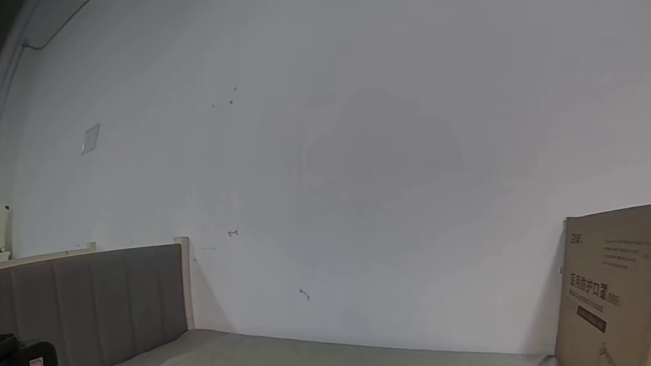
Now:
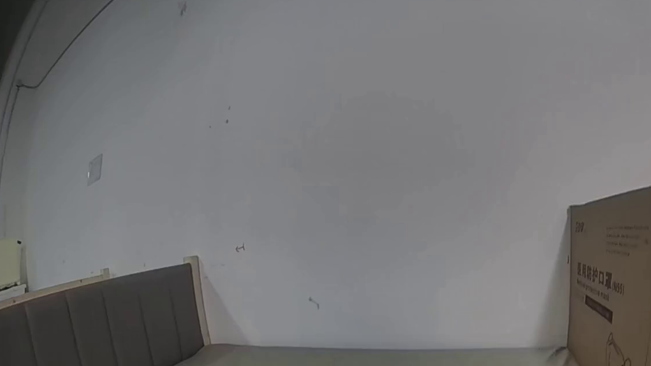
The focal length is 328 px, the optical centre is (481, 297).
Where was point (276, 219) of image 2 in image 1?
[272, 206]
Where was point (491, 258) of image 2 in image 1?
[486, 263]
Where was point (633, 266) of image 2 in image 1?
[630, 280]
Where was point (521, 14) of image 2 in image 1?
[535, 26]
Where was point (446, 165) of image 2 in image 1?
[449, 167]
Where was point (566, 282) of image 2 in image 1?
[558, 292]
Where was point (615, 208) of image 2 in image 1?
[615, 222]
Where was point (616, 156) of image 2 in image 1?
[615, 173]
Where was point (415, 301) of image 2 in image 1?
[407, 300]
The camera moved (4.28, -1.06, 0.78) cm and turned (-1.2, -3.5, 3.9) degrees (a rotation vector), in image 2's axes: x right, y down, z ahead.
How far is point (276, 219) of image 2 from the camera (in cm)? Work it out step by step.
Same point in image 1: (272, 206)
Lens distortion: too large to triangulate
Depth ≈ 105.2 cm
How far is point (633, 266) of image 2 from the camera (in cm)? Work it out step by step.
Same point in image 1: (630, 280)
Lens distortion: too large to triangulate
Depth ≈ 61.2 cm
